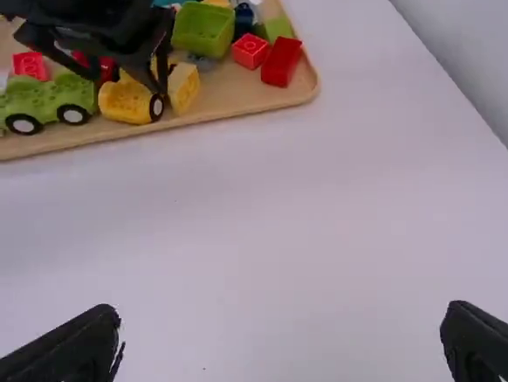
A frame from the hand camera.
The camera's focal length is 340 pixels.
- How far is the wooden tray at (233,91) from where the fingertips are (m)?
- approximately 0.343 metres
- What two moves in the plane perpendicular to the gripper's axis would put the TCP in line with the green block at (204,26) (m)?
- 0.092 metres to the left; 0.077 metres up
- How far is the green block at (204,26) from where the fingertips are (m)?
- approximately 0.399 metres
